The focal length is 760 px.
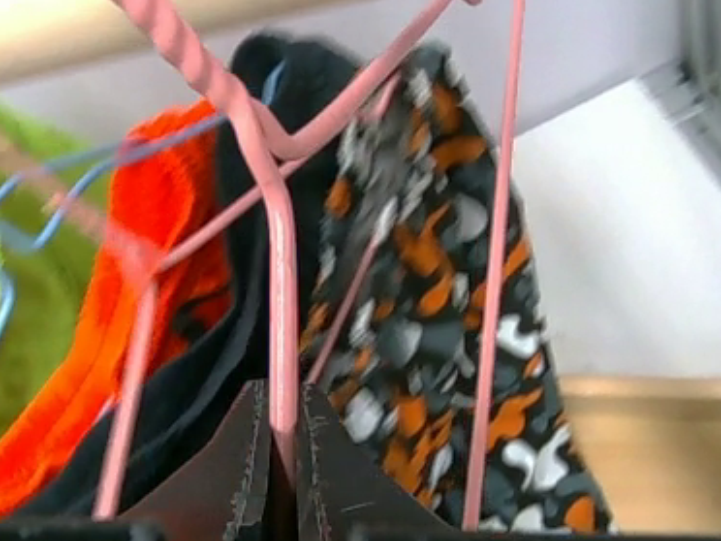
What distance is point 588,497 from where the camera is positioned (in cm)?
57.8

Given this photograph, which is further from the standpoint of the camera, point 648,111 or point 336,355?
point 648,111

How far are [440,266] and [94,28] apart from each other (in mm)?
247

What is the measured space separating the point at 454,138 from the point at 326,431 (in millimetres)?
290

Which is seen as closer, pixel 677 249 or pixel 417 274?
pixel 417 274

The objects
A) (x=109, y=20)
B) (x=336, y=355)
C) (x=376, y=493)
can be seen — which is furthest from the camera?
(x=336, y=355)

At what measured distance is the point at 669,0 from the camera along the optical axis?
0.752 meters

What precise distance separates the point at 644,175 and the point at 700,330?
173mm

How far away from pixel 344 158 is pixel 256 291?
6.9cm

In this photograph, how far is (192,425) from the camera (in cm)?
28.7

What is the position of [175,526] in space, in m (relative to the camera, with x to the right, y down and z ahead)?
(-0.020, 0.028, 0.078)

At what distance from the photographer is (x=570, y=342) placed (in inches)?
27.25

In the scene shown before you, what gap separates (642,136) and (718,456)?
0.332 m

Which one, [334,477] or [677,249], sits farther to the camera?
[677,249]

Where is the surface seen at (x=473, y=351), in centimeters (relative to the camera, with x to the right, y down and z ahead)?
(6.3, 4.6, 43.0)

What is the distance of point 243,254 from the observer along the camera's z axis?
32.9 cm

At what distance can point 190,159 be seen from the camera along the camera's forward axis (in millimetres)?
346

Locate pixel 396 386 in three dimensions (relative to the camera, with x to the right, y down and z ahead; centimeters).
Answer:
(1.6, 5.5, 35.6)

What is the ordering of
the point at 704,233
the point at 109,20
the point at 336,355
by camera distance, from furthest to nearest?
the point at 704,233, the point at 336,355, the point at 109,20

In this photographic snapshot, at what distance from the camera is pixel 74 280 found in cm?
47.1

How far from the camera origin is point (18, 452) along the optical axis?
0.307 meters

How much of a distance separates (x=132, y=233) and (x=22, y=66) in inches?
7.44

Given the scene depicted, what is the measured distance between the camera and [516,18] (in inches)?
27.15
